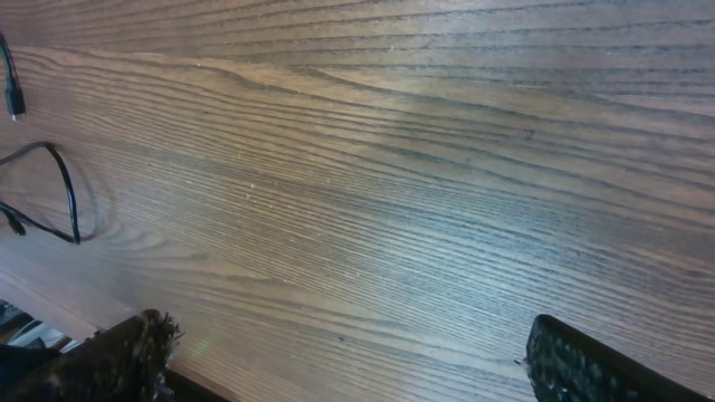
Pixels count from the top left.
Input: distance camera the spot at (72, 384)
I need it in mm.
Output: 61 mm
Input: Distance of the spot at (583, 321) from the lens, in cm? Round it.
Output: 20 cm
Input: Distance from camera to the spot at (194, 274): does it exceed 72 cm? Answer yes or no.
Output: No
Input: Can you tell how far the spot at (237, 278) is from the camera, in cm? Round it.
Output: 31 cm
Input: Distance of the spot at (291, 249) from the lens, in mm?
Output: 270 mm
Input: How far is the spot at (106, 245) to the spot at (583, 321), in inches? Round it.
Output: 17 in
